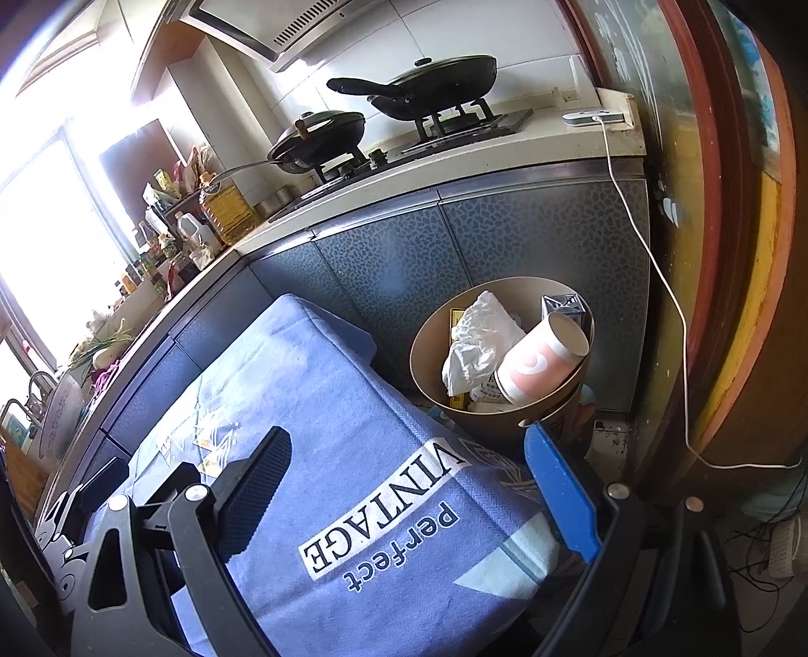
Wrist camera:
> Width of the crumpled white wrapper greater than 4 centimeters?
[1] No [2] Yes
2
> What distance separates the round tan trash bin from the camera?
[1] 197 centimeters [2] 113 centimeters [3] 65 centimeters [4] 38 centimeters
4
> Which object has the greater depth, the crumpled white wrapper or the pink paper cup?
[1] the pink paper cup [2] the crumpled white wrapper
2
